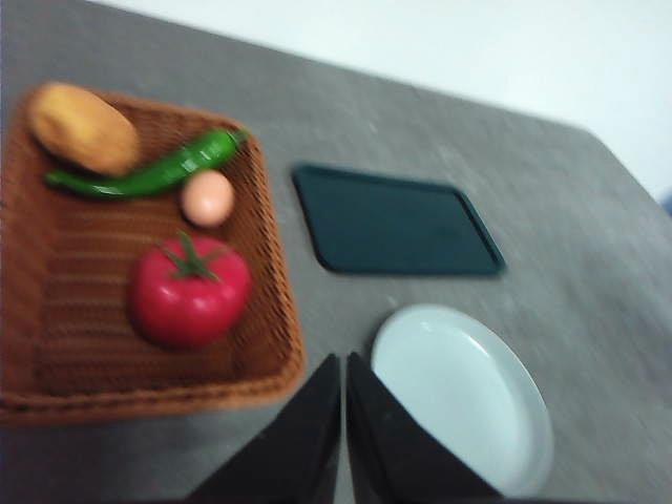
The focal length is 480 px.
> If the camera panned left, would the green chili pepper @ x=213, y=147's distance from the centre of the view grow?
No.
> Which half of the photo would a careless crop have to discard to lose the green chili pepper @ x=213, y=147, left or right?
Left.
